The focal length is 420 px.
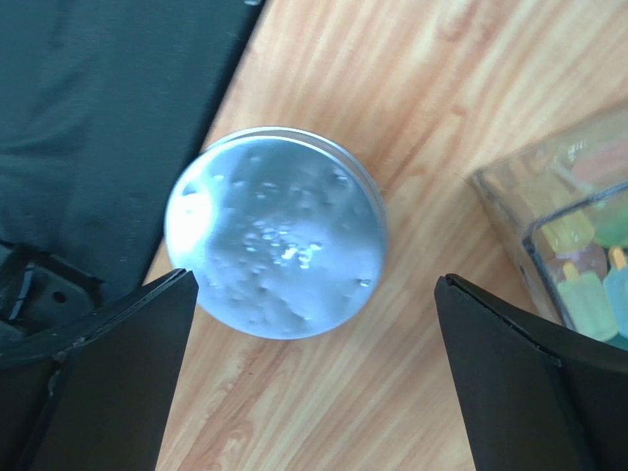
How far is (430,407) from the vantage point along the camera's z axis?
19.6 centimetres

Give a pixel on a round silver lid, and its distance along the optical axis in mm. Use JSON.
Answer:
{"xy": [277, 230], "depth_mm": 159}

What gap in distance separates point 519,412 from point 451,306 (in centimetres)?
4.7

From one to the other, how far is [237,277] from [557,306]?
0.122 metres

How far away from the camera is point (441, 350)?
0.602 ft

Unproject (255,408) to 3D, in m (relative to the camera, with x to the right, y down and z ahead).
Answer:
(-0.029, 0.087, 0.211)

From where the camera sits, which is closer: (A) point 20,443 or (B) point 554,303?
(A) point 20,443

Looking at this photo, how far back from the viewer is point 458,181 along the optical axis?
154 mm

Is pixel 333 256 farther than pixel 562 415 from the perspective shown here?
Yes

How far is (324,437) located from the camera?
212 mm

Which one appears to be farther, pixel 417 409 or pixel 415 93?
pixel 417 409

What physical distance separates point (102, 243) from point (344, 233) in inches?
4.20

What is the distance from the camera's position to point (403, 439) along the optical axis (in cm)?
20.6

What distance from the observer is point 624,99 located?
0.137 metres

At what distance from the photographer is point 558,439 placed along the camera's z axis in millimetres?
73

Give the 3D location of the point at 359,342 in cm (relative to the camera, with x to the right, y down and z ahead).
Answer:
(2.0, 4.7, 18.7)

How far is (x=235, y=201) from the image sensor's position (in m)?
0.156

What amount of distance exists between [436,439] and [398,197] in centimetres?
12.5

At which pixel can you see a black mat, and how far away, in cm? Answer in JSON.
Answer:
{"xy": [51, 118], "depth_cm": 16.1}
